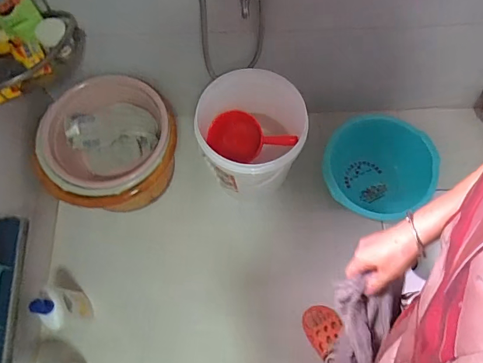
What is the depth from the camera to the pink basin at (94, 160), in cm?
111.9
